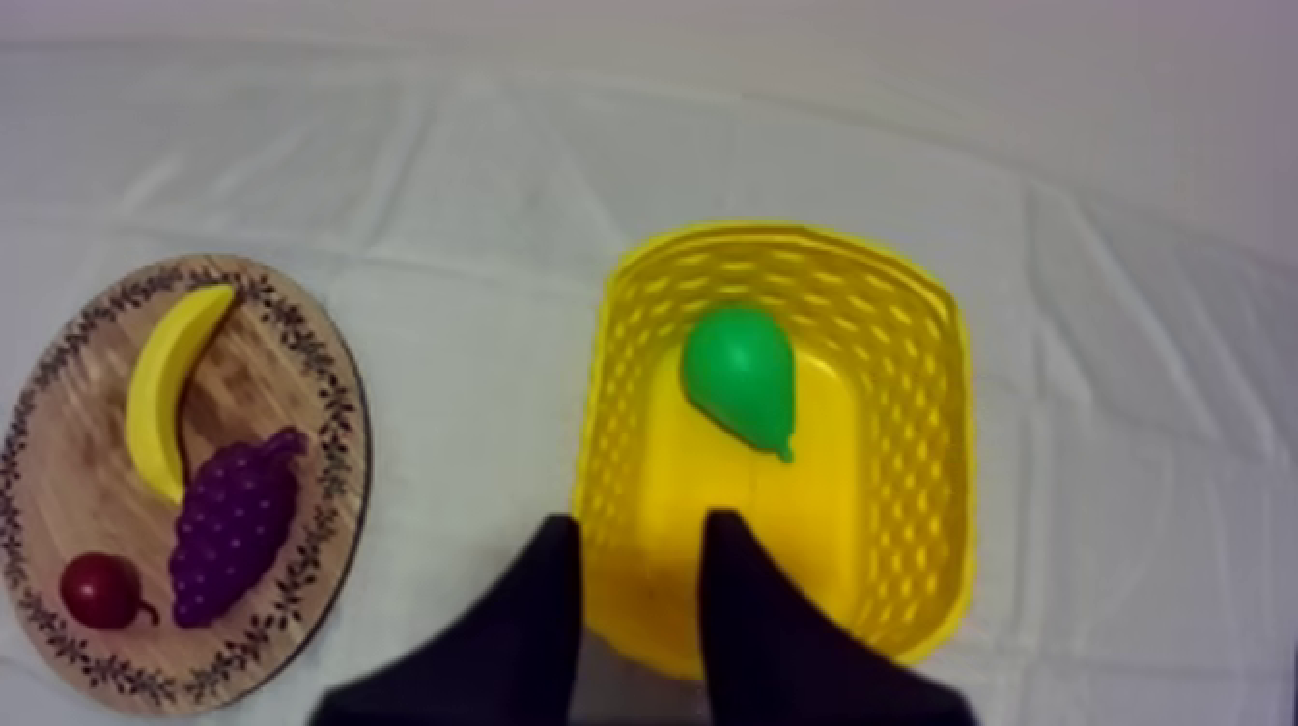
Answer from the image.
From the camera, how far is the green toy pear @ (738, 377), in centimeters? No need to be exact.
39 cm
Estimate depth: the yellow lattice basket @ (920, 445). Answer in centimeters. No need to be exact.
37 cm
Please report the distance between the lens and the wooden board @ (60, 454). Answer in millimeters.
386 mm
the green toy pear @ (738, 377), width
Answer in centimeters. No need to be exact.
6 cm
